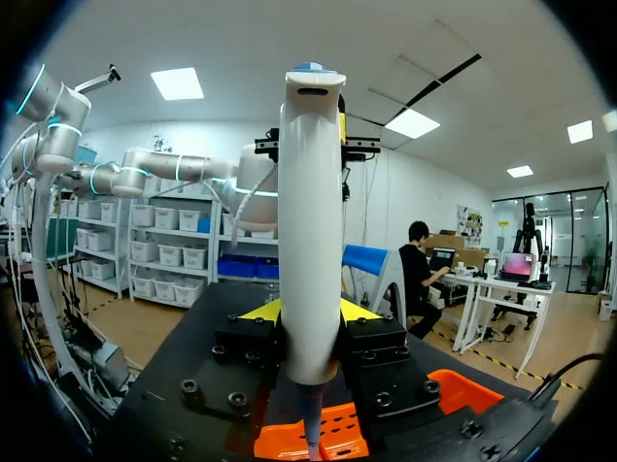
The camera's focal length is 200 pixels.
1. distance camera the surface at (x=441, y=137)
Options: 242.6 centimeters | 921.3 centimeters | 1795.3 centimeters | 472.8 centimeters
242.6 centimeters
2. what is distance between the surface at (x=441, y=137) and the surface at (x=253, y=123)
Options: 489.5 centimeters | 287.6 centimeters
287.6 centimeters
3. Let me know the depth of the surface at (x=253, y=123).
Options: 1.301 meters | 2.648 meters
2.648 meters
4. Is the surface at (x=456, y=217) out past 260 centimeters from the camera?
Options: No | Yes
Yes
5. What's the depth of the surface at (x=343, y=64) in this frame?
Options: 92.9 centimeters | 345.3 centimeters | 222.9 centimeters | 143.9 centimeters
143.9 centimeters
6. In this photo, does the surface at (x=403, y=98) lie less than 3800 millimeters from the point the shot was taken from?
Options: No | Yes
Yes
